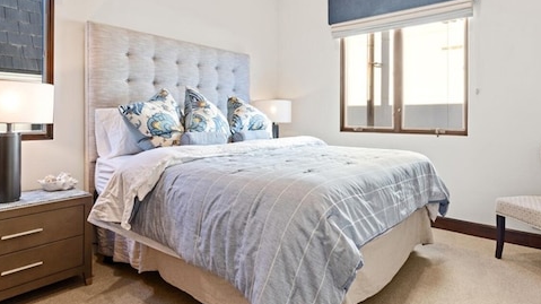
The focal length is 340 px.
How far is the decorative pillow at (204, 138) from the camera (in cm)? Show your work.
Edges: (180, 138), (228, 137)
Physical span ≈ 36.5 cm
Apparent span = √((228 − 180)² + (138 − 137)²) = 48 px
Distance = focal length × physical span ÷ apparent span = 340 × 36.5 ÷ 48 = 258.5 cm
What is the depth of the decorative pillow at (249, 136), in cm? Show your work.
Edges: (230, 137), (271, 133)
Physical span ≈ 36.4 cm
Apparent span = √((271 − 230)² + (137 − 133)²) = 41 px
Distance = focal length × physical span ÷ apparent span = 340 × 36.4 ÷ 41 = 301.9 cm
